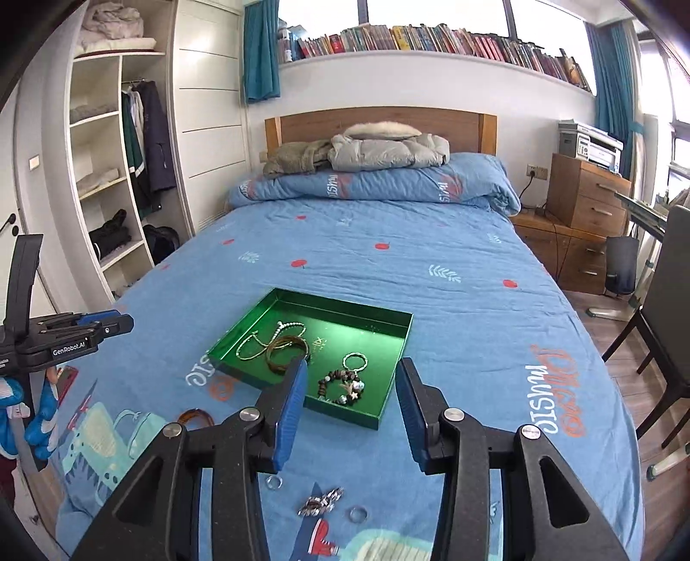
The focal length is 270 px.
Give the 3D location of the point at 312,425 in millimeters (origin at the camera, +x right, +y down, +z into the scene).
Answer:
(-54, 178, 328)

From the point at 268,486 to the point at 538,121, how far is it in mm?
2137

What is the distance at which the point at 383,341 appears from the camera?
1.508ft

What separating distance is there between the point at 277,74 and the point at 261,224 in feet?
4.25

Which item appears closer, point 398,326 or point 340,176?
point 398,326

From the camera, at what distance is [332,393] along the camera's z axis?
1.216 ft

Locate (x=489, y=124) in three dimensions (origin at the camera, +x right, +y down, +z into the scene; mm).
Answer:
(856, -1056, 1243)

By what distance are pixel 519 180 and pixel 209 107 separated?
214.9 centimetres

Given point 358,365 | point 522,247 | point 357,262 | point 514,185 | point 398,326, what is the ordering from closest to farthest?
point 358,365
point 398,326
point 357,262
point 522,247
point 514,185

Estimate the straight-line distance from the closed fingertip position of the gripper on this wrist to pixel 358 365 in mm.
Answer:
297

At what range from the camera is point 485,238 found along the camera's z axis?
2.800ft

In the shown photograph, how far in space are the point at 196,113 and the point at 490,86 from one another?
187.0 centimetres

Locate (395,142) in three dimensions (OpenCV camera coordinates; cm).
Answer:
(22.0, -76.9, 117.3)

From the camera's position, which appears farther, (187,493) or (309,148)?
(309,148)

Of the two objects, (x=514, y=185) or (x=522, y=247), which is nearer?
(x=522, y=247)

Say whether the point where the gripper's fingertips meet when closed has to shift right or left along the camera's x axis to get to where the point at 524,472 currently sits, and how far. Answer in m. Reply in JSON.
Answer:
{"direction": "right", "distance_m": 0.046}

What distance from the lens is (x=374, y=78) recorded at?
51.53 inches

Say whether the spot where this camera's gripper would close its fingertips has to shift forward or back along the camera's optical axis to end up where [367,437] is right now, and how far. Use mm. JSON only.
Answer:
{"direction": "forward", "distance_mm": 182}

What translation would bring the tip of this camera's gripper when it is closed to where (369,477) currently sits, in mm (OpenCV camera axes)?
(20, 182, 135)

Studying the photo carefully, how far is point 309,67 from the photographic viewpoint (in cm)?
133.2

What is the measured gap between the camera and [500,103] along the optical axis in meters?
1.18

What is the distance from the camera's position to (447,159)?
1.18 meters

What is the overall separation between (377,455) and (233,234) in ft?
3.15

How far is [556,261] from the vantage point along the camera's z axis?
1.26 meters

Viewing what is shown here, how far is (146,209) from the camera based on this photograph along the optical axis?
112.4 centimetres

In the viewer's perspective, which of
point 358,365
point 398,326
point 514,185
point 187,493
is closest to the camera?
point 187,493

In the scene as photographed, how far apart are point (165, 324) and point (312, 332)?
0.37 meters
